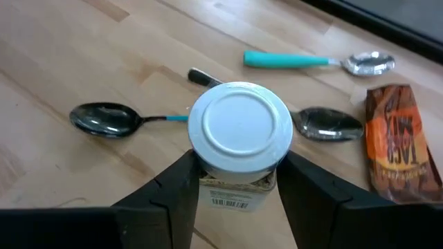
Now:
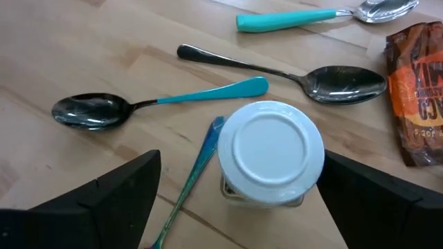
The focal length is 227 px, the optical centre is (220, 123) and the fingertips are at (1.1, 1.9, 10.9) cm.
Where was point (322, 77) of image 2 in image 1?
[312, 116]
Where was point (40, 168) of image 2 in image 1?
[49, 166]
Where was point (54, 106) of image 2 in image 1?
[73, 111]
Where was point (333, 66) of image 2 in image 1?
[323, 108]
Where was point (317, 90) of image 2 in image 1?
[307, 127]
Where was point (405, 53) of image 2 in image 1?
[380, 106]
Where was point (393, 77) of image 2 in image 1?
[369, 124]
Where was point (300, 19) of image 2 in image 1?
[298, 62]
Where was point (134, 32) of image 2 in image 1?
[150, 51]
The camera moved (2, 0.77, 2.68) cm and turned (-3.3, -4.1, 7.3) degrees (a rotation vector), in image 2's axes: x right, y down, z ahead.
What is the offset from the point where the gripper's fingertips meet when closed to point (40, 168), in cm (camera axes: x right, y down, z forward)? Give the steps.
In image 1: (49, 166)
Lens distortion: small
Corrected for the turn = (49, 166) rotated by (3.3, 4.1, -7.3) degrees = (80, 170)
Shift in x = 80 - 40 = 40 px
Pixels from centre = 80 - 220 = -140 px
Depth = (focal length · move right - pixels from centre · move ahead) / shift = (227 · 2 - (-140) · 2.68) / 40 = (454 - (-375.2)) / 40 = 829.2 / 40 = 20.7 cm
Right of the camera ≈ -16.7 cm
Down from the camera ≈ 4.2 cm
From the fingertips = (right, down, depth) - fingertips = (-16.7, 4.2, 20.7) - (1.1, 1.9, 10.9) = (-17.8, 2.3, 9.8) cm
Between the fingers? no
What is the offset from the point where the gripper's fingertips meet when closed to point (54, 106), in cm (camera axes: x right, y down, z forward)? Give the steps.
In image 1: (73, 111)
Lens distortion: small
Corrected for the turn = (73, 111) rotated by (3.3, 4.1, -7.3) degrees = (94, 116)
Shift in x = 94 - 54 = 40 px
Pixels from centre = 94 - 220 = -126 px
Depth = (focal length · move right - pixels from centre · move ahead) / shift = (227 · 2 - (-126) · 2.68) / 40 = (454 - (-337.68)) / 40 = 791.68 / 40 = 19.8 cm
Right of the camera ≈ -14.7 cm
Down from the camera ≈ -1.5 cm
From the fingertips = (right, down, depth) - fingertips = (-14.7, -1.5, 19.8) - (1.1, 1.9, 10.9) = (-15.8, -3.4, 8.9) cm
Between the fingers? no
